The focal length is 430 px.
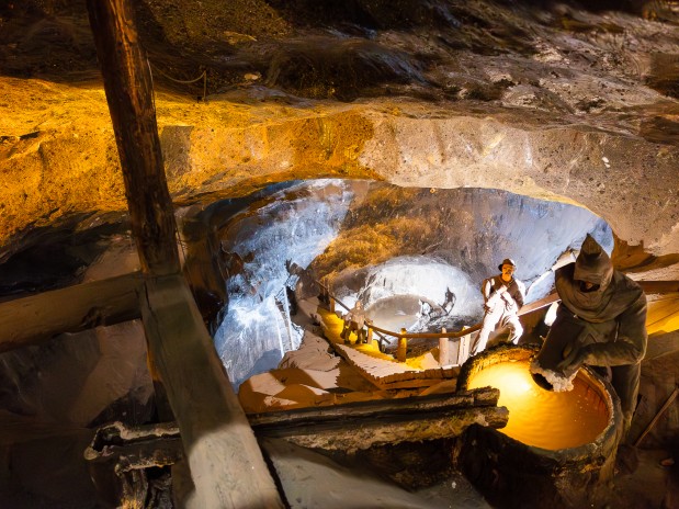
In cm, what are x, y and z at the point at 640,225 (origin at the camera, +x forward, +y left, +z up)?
(594, -409, 40)

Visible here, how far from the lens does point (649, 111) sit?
3431 mm

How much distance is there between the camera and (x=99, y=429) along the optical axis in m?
2.32

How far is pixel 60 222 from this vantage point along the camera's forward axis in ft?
18.7

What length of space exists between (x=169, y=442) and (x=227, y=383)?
0.42m

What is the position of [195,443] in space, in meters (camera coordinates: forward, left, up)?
(2.10, 0.71, -0.93)

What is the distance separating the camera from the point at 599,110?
363 cm

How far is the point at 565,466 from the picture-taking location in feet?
8.43

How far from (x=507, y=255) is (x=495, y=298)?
30.5 ft

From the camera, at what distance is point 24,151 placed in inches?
173

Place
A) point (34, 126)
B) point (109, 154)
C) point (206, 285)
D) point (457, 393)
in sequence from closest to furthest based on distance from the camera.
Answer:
point (457, 393) → point (34, 126) → point (109, 154) → point (206, 285)

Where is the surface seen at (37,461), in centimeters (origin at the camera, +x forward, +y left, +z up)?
(323, 229, -157)

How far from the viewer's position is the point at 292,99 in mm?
4016

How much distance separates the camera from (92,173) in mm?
5148

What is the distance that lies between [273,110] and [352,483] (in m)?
3.68

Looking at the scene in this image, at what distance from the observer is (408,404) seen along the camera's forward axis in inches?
104

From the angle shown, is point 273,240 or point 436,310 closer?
point 273,240

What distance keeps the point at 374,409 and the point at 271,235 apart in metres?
10.6

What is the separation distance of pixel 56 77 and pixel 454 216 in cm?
1365

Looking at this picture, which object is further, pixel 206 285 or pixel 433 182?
pixel 206 285

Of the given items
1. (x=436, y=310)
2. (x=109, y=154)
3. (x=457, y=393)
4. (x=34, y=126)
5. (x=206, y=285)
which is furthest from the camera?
(x=436, y=310)

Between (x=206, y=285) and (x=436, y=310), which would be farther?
(x=436, y=310)

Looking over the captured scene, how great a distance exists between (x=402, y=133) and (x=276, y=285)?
9.77 meters
